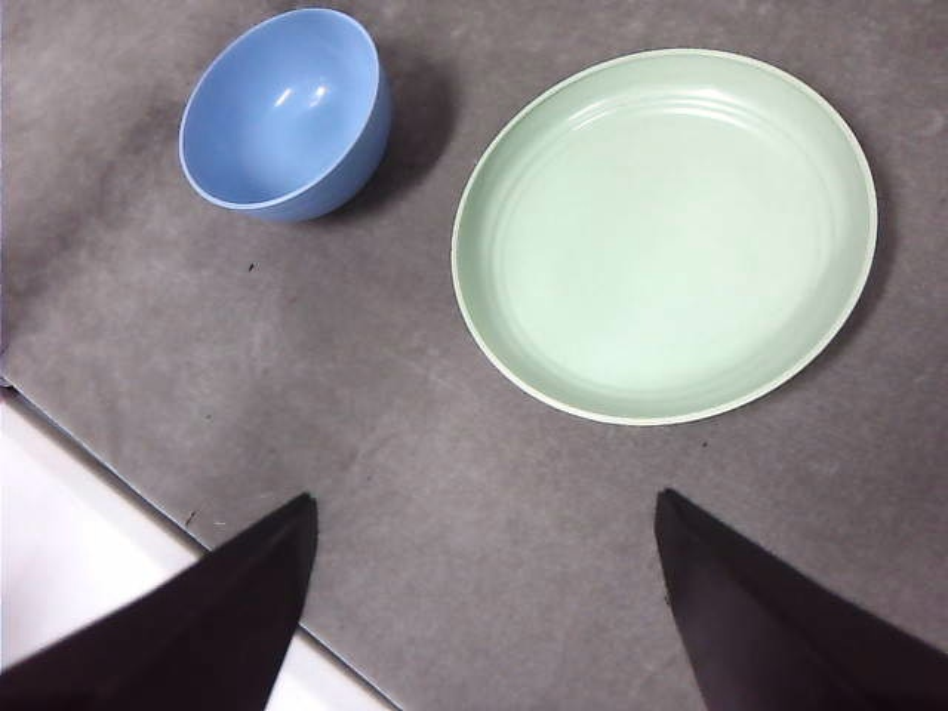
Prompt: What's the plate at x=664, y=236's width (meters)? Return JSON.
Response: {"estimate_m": 0.201}

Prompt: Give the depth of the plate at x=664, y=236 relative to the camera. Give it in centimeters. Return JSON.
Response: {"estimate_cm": 34.7}

